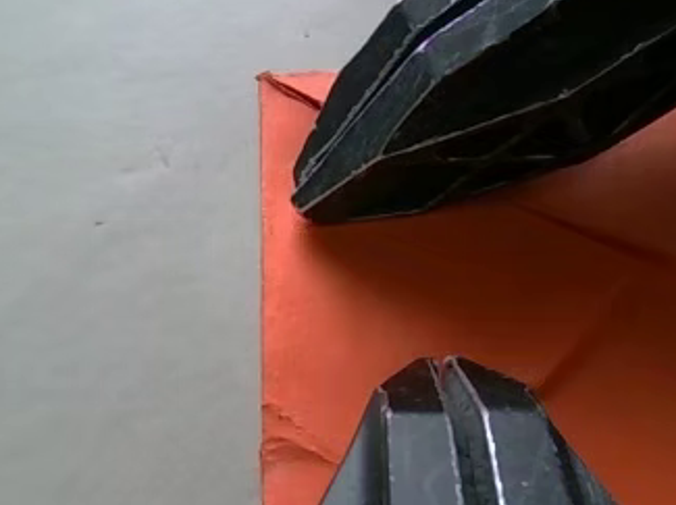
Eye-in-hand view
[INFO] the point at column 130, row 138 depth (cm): 13.6
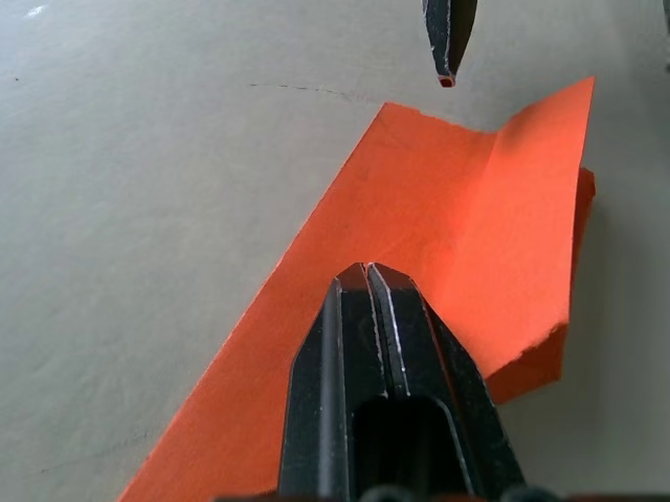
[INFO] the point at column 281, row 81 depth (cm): 14.9
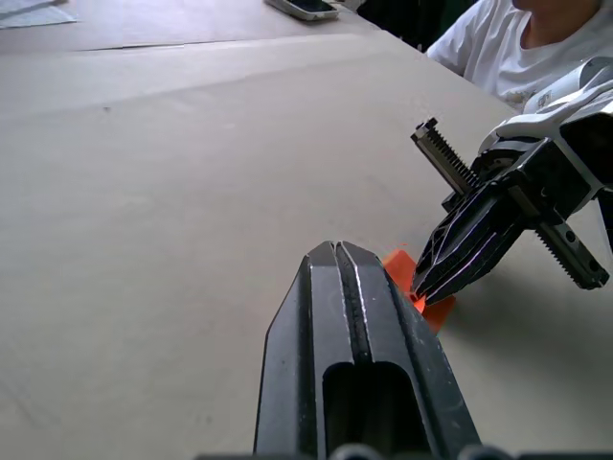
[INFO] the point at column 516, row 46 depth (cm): 70.4
